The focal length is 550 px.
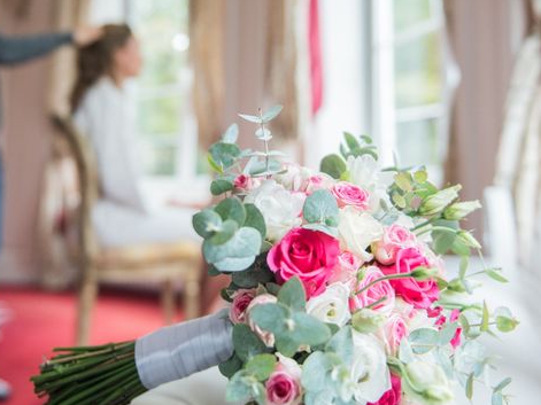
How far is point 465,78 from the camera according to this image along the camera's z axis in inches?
92.2

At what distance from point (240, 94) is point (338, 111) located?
0.77 meters

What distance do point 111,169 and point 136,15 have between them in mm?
3101

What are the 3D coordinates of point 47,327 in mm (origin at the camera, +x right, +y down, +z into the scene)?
(-1374, 771, 3430)

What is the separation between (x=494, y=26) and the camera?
218cm

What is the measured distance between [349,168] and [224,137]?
6.7 inches

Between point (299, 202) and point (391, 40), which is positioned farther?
point (391, 40)

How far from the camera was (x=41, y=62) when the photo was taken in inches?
201

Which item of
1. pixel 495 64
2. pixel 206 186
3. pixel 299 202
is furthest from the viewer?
pixel 206 186

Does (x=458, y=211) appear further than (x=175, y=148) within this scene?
No

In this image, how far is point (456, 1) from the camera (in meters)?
2.36

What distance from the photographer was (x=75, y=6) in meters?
4.89

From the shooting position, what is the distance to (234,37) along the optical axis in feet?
12.4

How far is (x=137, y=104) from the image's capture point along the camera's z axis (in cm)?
502

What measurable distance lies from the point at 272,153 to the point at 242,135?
2.83 meters

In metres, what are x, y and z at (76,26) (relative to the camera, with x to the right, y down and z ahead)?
(-1.73, -1.57, 4.85)

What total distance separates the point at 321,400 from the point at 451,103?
2.09 metres

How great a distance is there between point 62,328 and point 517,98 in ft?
9.40

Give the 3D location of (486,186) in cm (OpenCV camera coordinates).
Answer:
(88, -7, 227)

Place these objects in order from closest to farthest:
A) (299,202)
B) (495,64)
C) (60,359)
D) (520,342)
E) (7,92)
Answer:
(299,202) < (60,359) < (520,342) < (495,64) < (7,92)

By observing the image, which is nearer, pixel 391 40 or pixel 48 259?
pixel 391 40

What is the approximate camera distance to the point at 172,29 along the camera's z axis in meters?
4.75

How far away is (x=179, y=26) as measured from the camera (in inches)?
185
